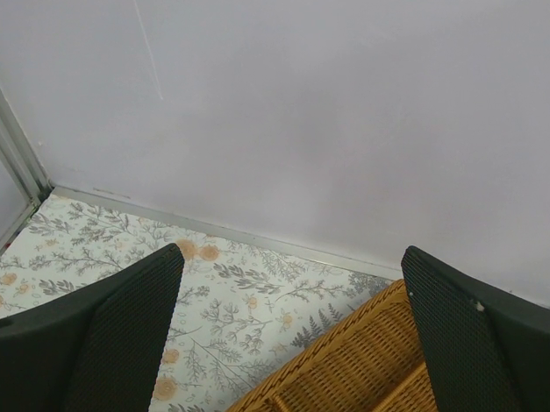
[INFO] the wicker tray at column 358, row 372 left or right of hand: right
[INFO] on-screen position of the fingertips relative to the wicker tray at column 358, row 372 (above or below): above
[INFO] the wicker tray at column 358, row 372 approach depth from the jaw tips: 7.4 cm
